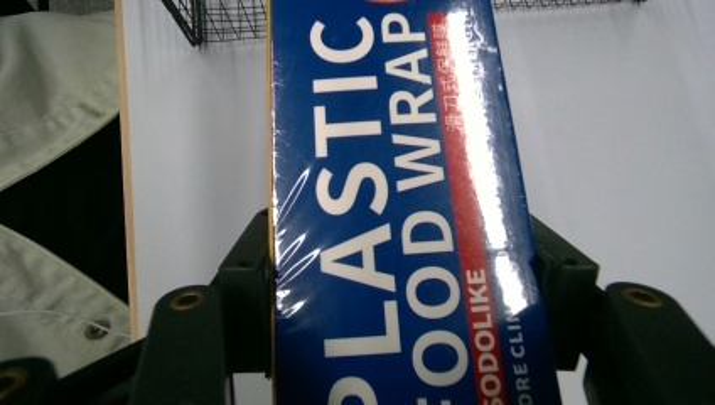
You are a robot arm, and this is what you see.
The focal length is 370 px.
[request] The spot at [262, 176] is how far from the camera? I need it in inches.
[reply] 10.7 inches
[request] Has the spot at [682, 296] got more than 4.4 inches of space between it and the camera? Write 1 for yes and 0 for no.
[reply] 1
[request] What is the true 3D distance from the spot at [186, 19] to the spot at [95, 194]? I need it in inches.
[reply] 6.8 inches
